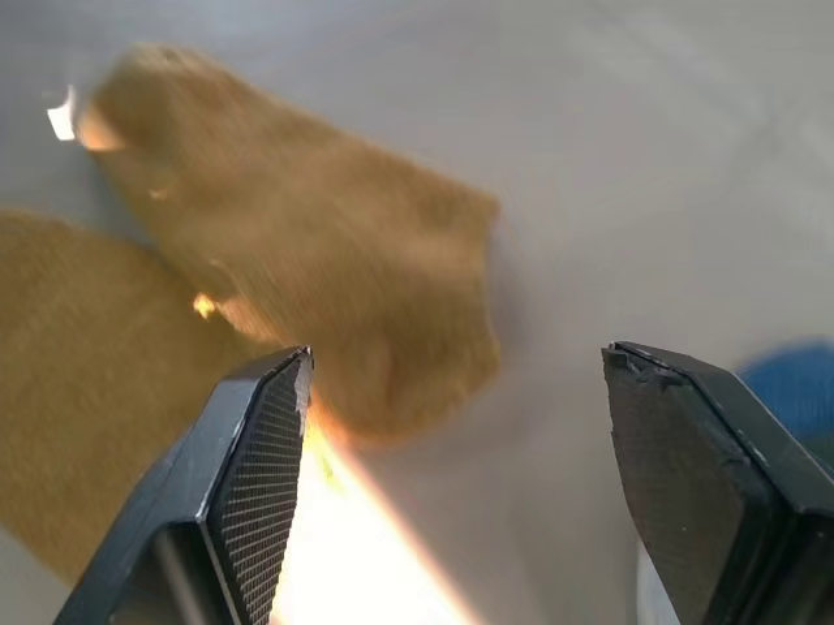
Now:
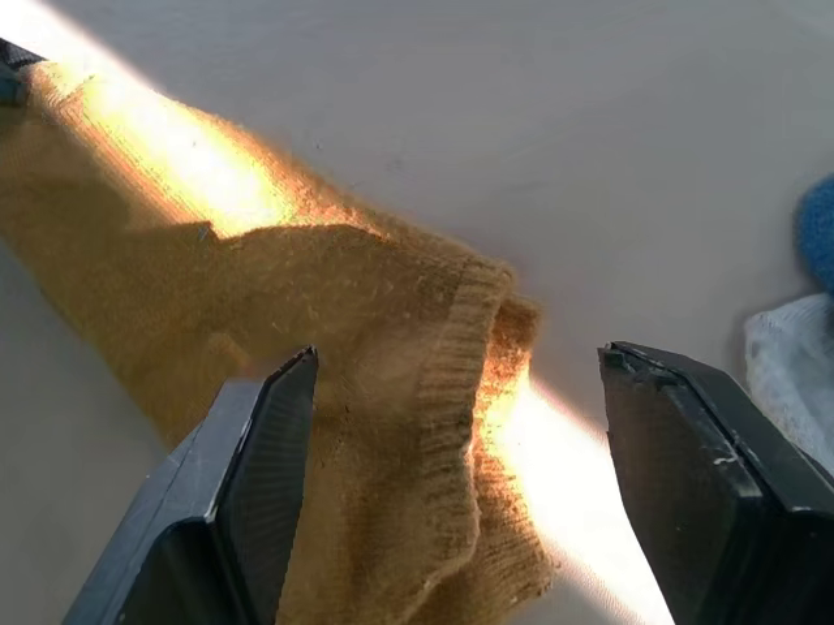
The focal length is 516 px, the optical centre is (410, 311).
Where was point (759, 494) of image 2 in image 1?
on the gripper
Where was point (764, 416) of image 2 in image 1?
on the gripper
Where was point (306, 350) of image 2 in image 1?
on the gripper
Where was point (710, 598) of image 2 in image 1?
on the gripper
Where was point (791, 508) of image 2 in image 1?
on the gripper
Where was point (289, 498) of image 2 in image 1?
on the gripper
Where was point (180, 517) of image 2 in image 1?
on the gripper
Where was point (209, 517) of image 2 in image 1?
on the gripper
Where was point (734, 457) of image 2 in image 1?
on the gripper
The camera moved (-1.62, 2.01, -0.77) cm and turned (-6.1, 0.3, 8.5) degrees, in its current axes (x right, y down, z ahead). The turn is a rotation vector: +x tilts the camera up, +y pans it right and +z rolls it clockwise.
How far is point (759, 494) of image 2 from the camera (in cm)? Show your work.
Match in image 1: it moves with the camera, so can't triangulate
Depth: about 5.9 cm
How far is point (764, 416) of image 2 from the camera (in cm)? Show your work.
Match in image 1: it moves with the camera, so can't triangulate
Depth: about 6.8 cm
